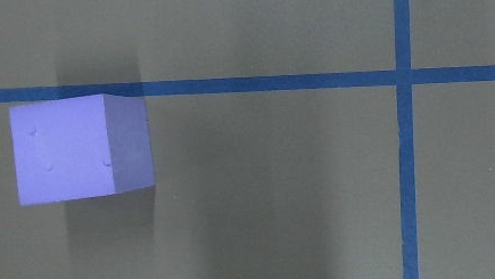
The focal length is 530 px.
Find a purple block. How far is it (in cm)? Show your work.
Location: (80, 147)
Edges: (75, 98), (88, 196)
Span in pixels = √((88 - 75)² + (196 - 98)²) = 99 px
Actual span ≈ 5.9 cm
Distance = focal length × actual span / span in pixels = 530 × 5.9 / 99 = 31.6 cm
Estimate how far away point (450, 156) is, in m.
0.348
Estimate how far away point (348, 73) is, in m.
0.356
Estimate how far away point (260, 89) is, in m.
0.362
